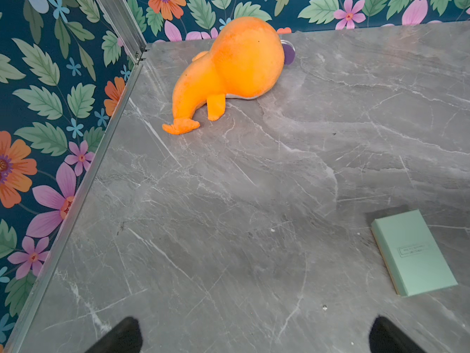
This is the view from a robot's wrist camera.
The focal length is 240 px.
Q1. Which way is the mint-green box at (415, 261), left or right of the gripper jaws?
A1. right

Q2. How far must the end effector move forward until its tips are level with the mint-green box at (415, 261)? Answer in cm. Leave out the unit.
A2. 13.6

